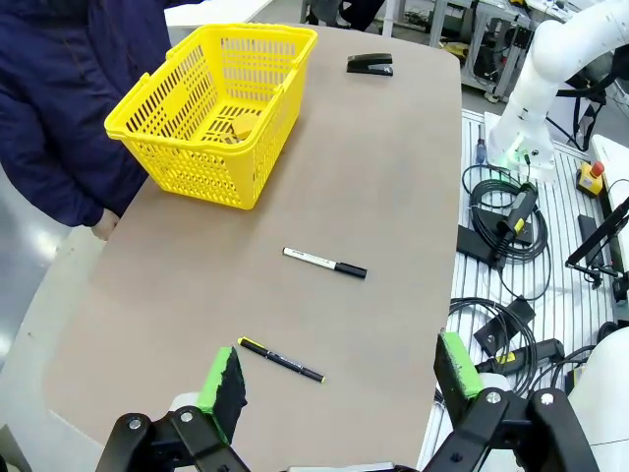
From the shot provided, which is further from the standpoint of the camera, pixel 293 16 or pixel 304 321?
pixel 293 16

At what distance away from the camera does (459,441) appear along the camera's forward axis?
2.93 inches

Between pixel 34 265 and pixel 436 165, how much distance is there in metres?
2.017

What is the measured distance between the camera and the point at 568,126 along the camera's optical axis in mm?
1837

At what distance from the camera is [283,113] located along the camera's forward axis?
0.579 meters

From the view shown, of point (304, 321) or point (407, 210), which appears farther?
point (407, 210)

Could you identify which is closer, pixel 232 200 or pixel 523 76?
pixel 232 200

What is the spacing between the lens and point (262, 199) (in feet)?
2.043

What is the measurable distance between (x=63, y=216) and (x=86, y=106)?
0.860 feet

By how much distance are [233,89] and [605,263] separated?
1038 millimetres

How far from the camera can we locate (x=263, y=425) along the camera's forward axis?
17.09 inches

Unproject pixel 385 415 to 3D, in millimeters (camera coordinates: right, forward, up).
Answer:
(99, 440, -239)

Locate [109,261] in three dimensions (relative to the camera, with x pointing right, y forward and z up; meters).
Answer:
(-0.358, 0.555, -0.036)

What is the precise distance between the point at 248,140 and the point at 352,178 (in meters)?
0.266

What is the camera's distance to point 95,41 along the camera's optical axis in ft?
1.742

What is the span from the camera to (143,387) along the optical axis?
452mm

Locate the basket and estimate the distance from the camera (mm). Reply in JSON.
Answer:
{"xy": [187, 166], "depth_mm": 503}

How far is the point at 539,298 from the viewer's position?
0.673 meters
